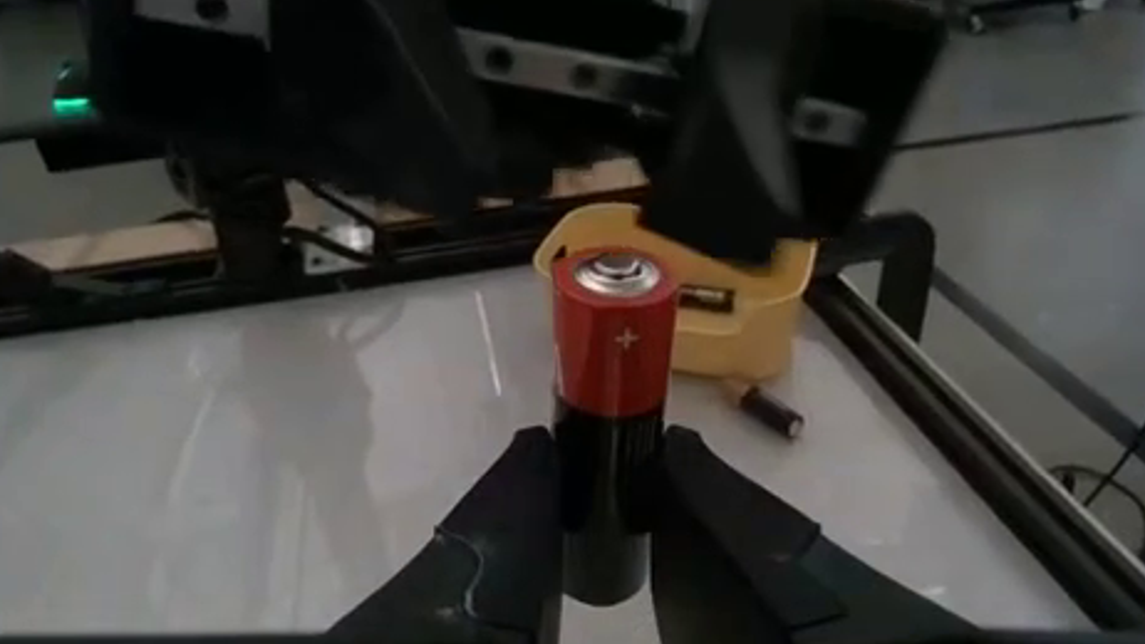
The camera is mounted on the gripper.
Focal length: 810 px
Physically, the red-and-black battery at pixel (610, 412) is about 46 millimeters in length.
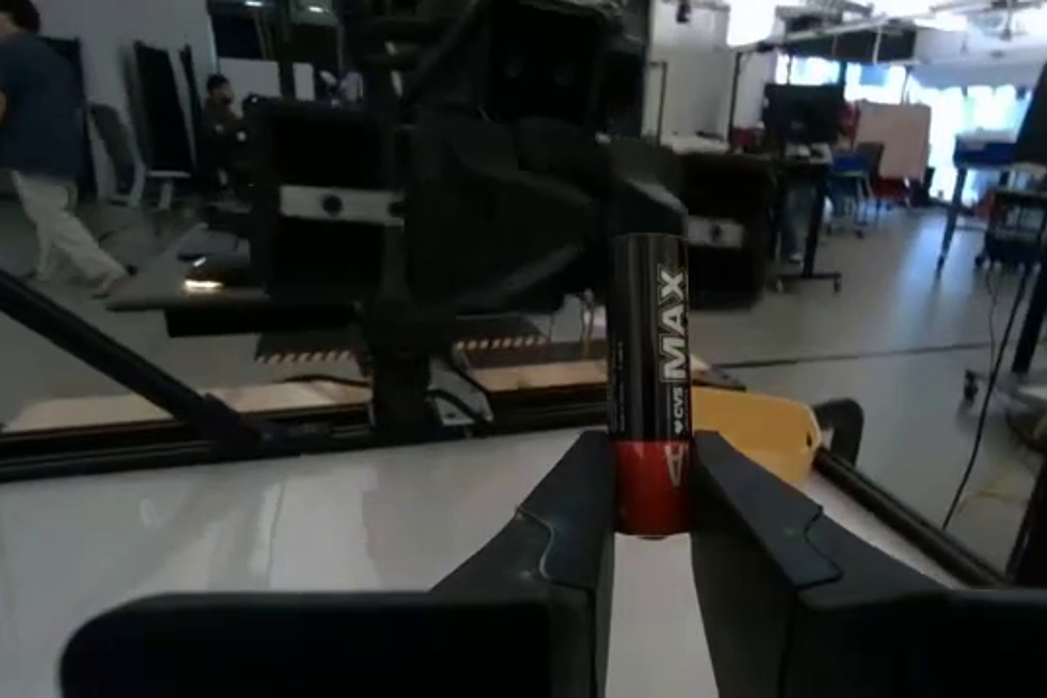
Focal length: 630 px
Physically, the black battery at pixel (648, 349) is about 47 millimeters in length.
